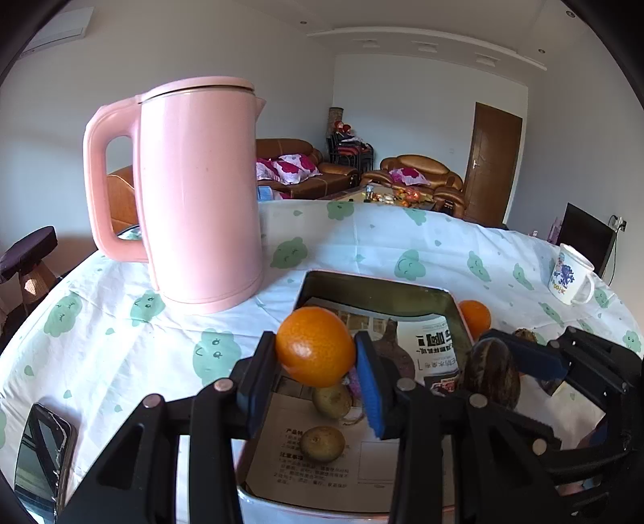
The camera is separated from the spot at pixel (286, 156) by 2.75 metres.
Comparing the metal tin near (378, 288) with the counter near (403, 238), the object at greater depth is the counter.
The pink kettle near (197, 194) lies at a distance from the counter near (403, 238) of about 0.30 metres.
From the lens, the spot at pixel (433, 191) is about 2.95 metres away.
